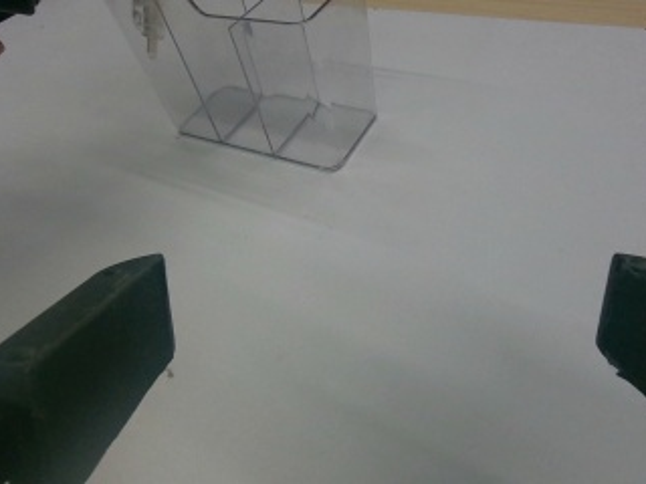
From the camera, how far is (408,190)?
228mm

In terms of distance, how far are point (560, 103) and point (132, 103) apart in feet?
0.969

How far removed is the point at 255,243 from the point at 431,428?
0.121m

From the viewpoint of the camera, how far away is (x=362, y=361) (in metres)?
0.175

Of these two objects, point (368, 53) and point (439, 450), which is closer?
point (439, 450)

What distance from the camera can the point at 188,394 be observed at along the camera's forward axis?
180mm

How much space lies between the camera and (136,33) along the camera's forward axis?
0.237 metres

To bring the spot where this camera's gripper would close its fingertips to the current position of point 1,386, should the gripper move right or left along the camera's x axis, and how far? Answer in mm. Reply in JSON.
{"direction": "left", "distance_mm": 54}

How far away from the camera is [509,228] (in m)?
0.202

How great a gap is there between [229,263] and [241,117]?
0.085m

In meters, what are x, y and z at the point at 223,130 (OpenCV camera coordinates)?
(-0.060, -0.068, 0.267)

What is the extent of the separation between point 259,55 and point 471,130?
125 millimetres

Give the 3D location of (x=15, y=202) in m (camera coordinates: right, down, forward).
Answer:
(-0.194, -0.025, 0.284)

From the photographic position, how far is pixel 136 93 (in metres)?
0.344

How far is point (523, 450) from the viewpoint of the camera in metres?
0.145

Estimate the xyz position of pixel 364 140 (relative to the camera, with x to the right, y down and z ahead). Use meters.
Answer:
(0.025, -0.060, 0.259)

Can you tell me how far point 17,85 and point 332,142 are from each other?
0.322 meters

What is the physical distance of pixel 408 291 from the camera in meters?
0.191

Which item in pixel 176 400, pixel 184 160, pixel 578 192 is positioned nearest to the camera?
pixel 176 400

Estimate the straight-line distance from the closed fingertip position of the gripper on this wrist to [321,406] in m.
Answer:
0.080

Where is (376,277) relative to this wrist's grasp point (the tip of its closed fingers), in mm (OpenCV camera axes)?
(11, 10, 87)

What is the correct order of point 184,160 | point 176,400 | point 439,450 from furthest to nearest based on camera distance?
point 184,160 > point 176,400 > point 439,450

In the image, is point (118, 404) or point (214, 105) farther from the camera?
point (214, 105)

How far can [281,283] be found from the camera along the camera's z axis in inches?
8.13

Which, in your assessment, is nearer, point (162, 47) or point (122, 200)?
point (162, 47)

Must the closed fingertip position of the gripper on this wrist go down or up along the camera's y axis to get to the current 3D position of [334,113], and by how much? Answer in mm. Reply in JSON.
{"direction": "up", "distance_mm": 72}

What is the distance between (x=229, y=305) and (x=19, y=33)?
1.471ft
